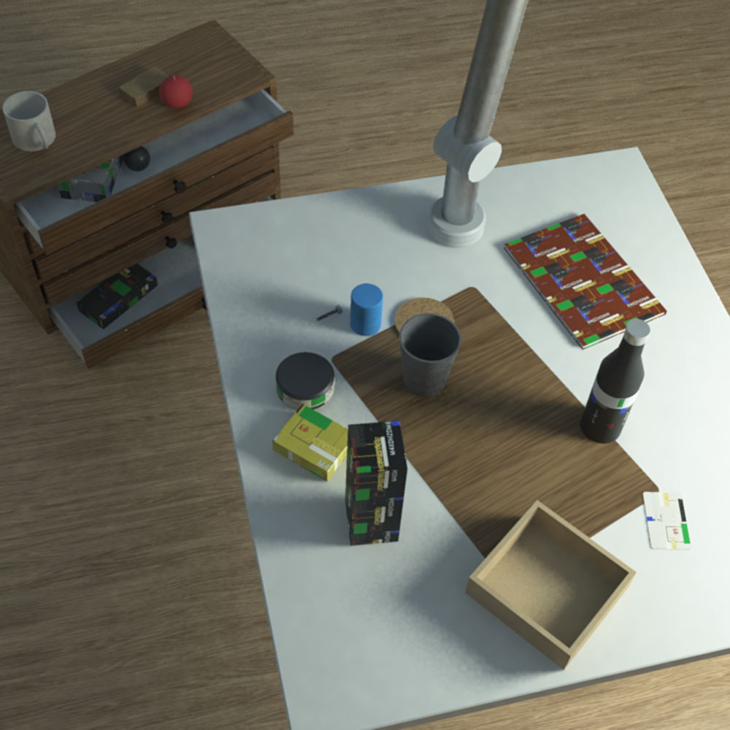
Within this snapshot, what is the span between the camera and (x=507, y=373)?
1.632 meters

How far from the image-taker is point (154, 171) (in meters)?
2.369

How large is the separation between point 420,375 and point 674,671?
96.7cm

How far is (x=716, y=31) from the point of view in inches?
129.43

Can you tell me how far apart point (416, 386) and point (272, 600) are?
1.227 feet

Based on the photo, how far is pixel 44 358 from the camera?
98.59 inches

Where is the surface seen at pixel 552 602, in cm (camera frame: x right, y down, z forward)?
(24.2, 30.7, 141.8)

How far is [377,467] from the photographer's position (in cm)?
130.7

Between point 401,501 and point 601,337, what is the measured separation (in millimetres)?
478

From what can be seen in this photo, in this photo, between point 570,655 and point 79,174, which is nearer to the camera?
point 570,655

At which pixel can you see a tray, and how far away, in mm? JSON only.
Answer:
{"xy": [550, 583], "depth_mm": 1433}

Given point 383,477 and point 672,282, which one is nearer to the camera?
point 383,477

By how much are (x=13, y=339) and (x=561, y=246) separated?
136.8cm

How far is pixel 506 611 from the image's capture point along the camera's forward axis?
1373 mm

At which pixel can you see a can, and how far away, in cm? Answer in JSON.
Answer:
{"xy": [305, 380], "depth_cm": 157.0}

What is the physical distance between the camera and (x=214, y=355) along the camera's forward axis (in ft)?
8.288

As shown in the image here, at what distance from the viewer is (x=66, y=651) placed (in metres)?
2.105

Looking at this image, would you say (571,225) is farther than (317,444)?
Yes

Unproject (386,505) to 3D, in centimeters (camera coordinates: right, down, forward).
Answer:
(2.7, 17.6, 137.7)
